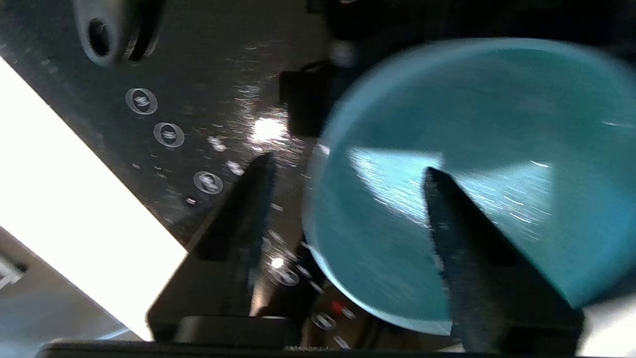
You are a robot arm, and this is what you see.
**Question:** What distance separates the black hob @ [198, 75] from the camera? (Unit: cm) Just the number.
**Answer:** 14.6

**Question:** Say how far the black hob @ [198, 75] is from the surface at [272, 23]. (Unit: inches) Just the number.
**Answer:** 1.7

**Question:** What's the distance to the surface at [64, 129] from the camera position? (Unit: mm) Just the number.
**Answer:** 164

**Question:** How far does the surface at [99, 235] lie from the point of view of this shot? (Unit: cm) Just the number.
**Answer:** 18.7

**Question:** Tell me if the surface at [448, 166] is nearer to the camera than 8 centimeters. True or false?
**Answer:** False.

